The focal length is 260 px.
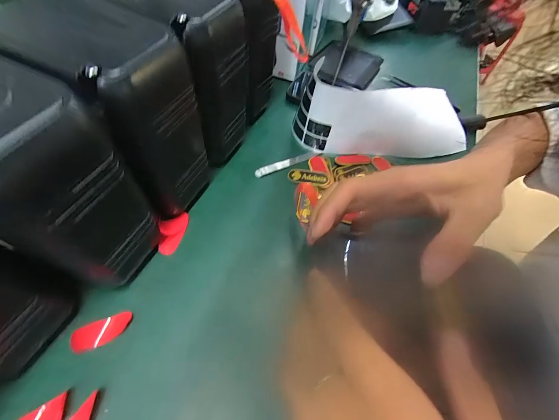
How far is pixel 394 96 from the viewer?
274 mm

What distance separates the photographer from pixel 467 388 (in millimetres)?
131

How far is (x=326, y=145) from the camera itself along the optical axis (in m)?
0.322

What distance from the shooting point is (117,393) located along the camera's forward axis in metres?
0.182

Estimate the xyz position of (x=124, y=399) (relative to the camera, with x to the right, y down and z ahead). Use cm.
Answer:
(-10.9, 13.3, 18.0)

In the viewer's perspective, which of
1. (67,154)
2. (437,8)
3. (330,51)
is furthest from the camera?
(437,8)

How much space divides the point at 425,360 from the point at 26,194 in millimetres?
220

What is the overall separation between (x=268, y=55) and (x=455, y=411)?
0.355 m

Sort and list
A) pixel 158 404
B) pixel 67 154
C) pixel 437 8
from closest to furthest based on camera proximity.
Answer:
pixel 67 154
pixel 158 404
pixel 437 8

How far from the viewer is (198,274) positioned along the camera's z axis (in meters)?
0.235

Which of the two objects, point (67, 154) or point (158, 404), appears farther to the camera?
point (158, 404)

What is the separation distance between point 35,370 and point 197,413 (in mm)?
121

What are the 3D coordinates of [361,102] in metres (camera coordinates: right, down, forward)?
(0.086, -0.112, 0.268)

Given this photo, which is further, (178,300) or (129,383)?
(178,300)

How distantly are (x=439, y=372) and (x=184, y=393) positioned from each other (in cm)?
16.6

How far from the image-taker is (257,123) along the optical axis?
361mm

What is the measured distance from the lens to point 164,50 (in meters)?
0.161

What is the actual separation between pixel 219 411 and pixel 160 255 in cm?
13.3

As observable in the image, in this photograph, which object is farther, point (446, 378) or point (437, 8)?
point (437, 8)

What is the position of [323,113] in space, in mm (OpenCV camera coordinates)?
(49, -107, 286)

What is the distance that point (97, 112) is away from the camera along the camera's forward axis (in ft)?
0.491

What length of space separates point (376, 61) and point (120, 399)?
57.2cm

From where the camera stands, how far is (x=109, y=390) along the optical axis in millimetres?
184
